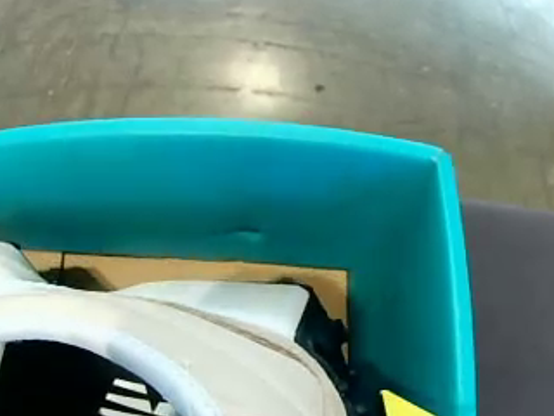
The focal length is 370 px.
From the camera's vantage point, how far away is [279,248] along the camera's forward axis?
22.1cm

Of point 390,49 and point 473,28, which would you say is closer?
point 390,49

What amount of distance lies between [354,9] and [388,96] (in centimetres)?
52.4

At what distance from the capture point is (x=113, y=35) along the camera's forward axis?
4.284ft

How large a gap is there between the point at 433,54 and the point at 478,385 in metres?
1.56

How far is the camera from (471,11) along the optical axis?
5.379 ft

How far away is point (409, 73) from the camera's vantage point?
1373mm

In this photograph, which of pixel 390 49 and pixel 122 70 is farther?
pixel 390 49

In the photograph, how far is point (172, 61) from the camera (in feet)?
4.18

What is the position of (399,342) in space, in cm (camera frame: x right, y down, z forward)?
(5.7, 6.3, 15.7)

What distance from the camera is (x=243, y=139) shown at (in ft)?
0.42

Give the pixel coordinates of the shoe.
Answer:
(122, 373)

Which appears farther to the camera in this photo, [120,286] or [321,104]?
[321,104]

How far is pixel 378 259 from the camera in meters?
0.19

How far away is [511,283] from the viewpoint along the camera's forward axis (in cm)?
26.9

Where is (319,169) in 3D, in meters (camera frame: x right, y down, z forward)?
(0.016, -0.015, 0.143)

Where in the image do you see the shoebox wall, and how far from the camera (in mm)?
(208, 181), 153 mm

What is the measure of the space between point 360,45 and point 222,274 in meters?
1.41

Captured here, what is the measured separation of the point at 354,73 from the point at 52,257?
1.31 metres
